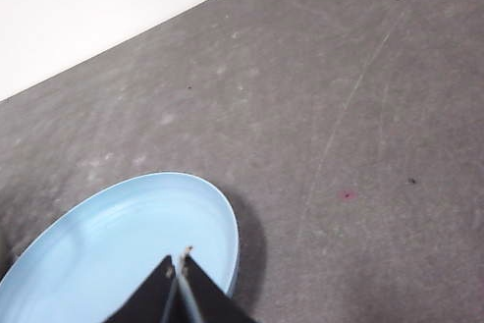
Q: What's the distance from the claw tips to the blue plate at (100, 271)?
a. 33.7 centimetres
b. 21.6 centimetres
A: b.
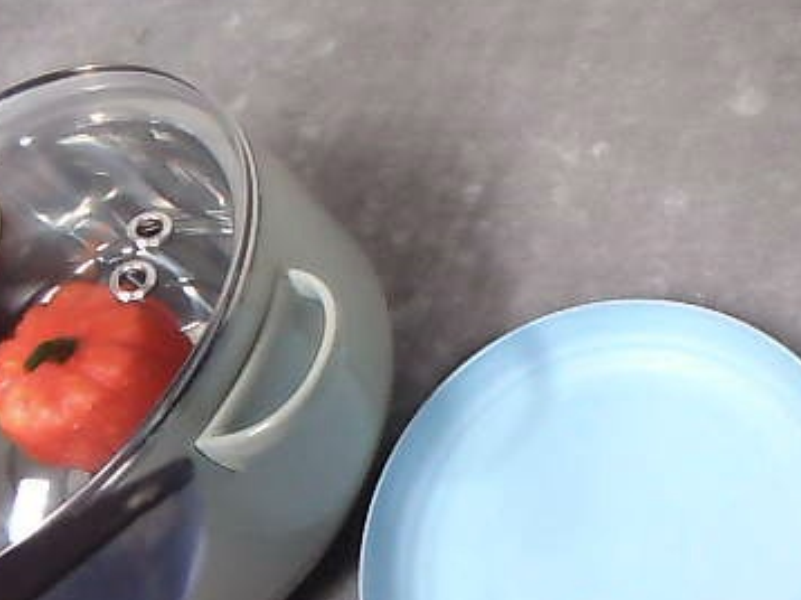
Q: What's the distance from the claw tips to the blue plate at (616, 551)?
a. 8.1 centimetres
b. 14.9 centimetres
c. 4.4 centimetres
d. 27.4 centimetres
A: d.
